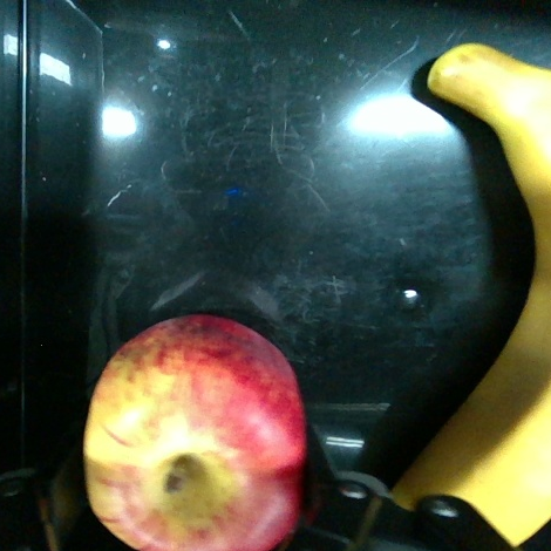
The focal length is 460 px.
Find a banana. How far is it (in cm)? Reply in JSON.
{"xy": [512, 454], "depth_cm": 14.4}
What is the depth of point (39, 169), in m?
0.167
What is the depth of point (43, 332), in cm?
18.2
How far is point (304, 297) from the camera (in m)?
0.172
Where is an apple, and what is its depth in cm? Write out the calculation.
Pixel: (194, 436)
Endpoints: (84, 438), (305, 438)
Size in pixels = 305 - 84 = 221 px
Physical size ~ 6.0 cm
Distance = focal length * physical size / size in pixels = 460 * 6.0 / 221 = 12.5 cm
